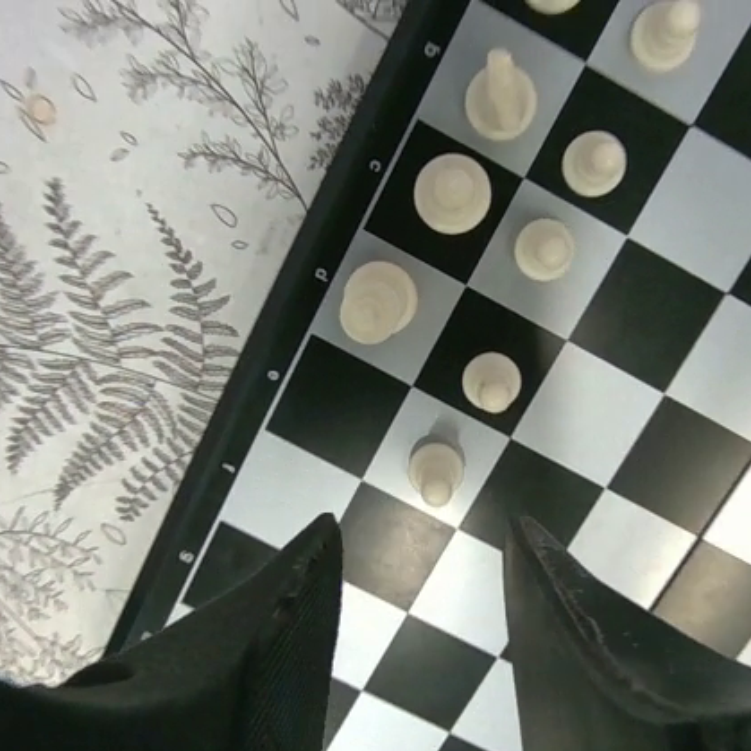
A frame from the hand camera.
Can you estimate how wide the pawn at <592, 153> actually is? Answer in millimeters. Around 16mm, I'd say.
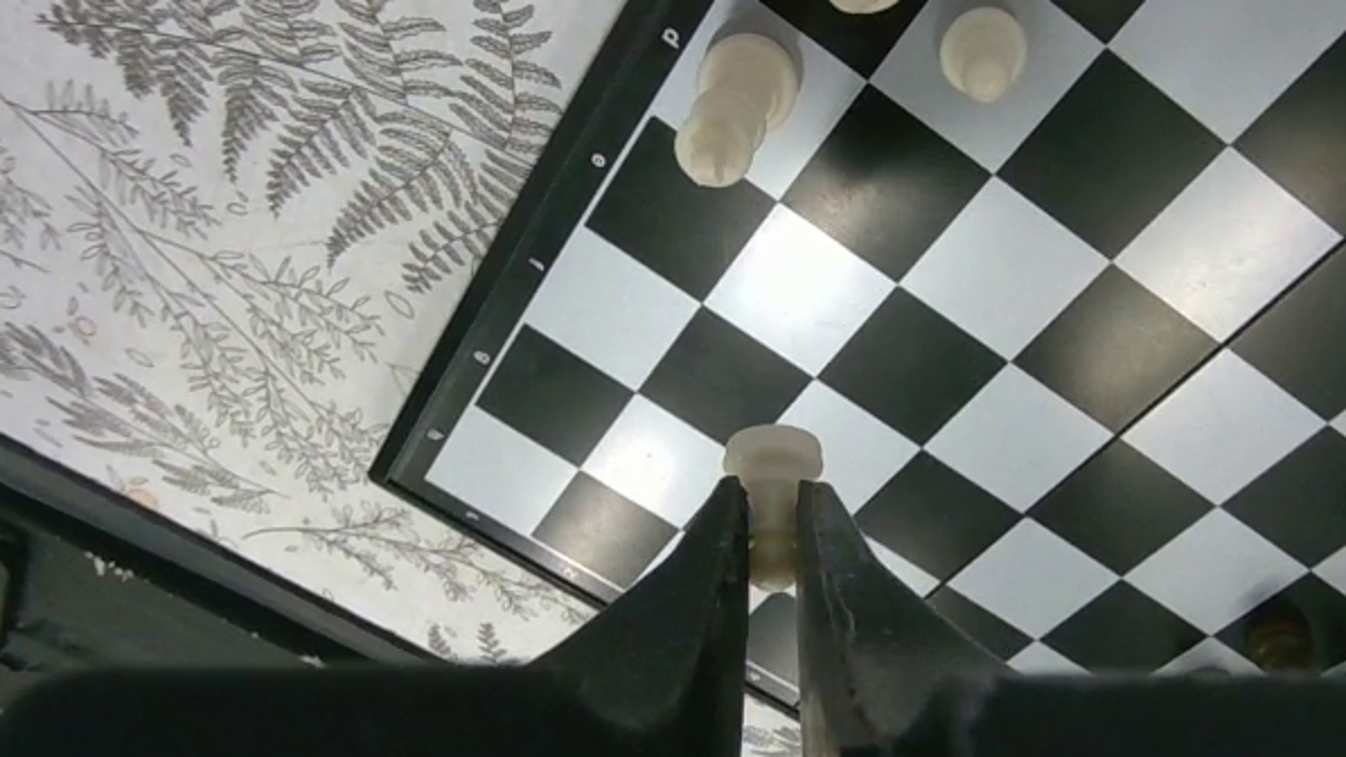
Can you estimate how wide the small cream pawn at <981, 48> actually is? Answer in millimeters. Around 16mm, I'd say.
